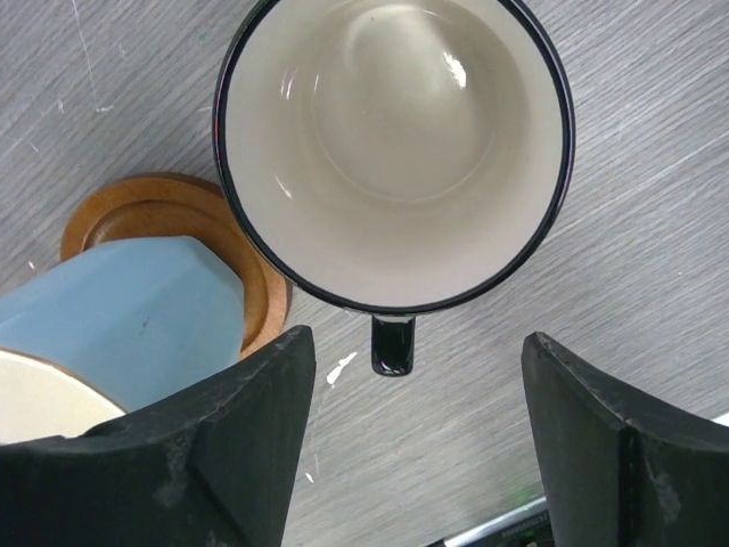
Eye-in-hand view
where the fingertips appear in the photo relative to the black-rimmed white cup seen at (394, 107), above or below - Below.
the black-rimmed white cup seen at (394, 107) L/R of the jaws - Left.
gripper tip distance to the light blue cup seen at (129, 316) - 3.7 in.
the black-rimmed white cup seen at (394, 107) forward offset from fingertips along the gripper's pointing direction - 4.2 in.
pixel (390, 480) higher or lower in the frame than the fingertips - Lower.
